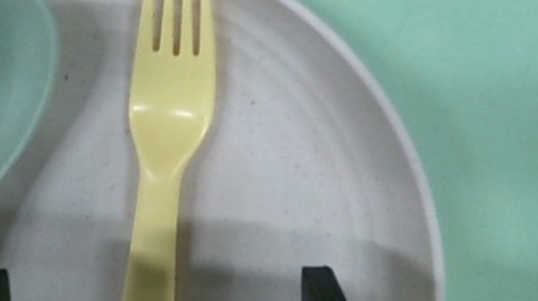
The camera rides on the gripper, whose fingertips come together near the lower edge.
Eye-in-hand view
What is the fingertip distance to the fork at <157, 238>? A rough figure will do. Don't use digits. two centimetres
